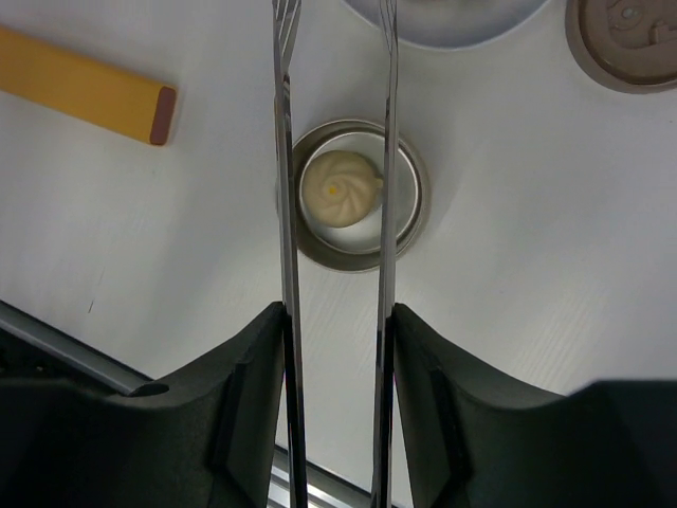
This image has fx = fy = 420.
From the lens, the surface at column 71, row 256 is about 405mm away.
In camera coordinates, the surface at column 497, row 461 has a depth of 55mm.
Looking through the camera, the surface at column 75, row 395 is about 38mm away.
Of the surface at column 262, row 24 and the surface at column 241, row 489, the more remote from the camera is the surface at column 262, row 24.
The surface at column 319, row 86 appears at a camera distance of 334mm.
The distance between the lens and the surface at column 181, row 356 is 407mm.
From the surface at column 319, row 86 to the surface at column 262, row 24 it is 67mm.
